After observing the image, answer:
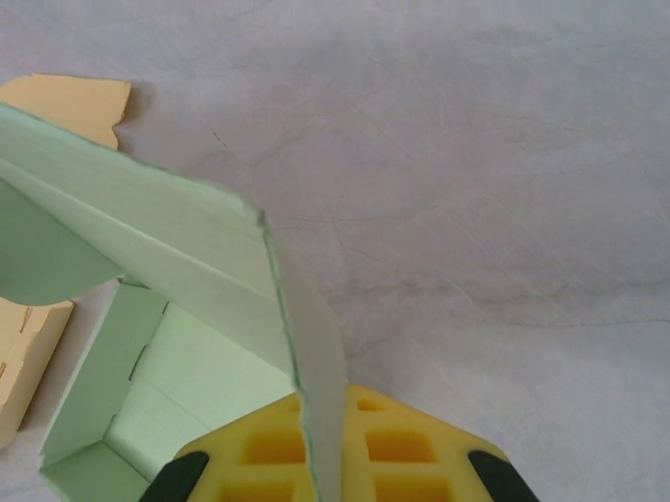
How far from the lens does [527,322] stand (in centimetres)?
18.9

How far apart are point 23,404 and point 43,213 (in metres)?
0.207

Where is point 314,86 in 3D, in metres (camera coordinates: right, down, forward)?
(-0.010, -0.111, 0.274)

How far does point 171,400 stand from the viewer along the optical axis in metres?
0.235

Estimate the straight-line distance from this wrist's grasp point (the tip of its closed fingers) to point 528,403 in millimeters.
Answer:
127

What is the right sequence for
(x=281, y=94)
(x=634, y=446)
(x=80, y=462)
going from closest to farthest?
(x=634, y=446)
(x=80, y=462)
(x=281, y=94)

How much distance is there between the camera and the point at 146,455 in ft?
0.764

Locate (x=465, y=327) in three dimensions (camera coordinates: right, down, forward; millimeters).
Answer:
(65, 37, 199)

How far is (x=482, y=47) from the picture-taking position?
23.5cm

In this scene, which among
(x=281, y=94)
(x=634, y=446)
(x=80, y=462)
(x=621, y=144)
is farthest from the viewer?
(x=281, y=94)

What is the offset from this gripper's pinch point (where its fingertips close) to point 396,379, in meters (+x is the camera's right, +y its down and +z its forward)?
(0.031, 0.028, 0.111)

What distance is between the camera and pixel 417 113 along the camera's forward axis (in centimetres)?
23.9

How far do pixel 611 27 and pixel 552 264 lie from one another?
13.0 cm

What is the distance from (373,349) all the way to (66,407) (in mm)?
165

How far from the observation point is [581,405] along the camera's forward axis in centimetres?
17.3

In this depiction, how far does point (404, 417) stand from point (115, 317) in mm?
197

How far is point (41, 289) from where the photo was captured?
167 millimetres

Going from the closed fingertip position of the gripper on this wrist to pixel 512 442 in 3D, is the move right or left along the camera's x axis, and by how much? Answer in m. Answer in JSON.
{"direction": "right", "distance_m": 0.078}

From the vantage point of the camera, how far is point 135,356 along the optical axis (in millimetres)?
241

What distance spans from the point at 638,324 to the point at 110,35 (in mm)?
461

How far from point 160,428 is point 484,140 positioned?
0.792ft

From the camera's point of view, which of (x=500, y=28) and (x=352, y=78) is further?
(x=352, y=78)

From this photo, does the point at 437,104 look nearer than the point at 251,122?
Yes

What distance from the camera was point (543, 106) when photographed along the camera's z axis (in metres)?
0.213

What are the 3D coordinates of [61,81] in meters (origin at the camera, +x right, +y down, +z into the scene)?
(-0.255, -0.163, 0.386)

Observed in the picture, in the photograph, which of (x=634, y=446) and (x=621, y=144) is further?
(x=621, y=144)

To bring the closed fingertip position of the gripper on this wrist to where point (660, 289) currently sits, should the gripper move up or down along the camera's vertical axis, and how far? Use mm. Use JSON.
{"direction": "up", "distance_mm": 19}
